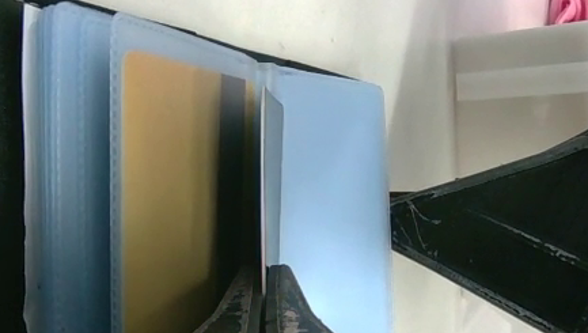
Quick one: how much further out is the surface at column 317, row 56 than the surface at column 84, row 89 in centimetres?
10.2
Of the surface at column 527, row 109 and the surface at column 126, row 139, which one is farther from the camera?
surface at column 527, row 109
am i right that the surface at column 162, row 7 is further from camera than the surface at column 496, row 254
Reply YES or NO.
NO
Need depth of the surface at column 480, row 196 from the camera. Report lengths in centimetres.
20.1
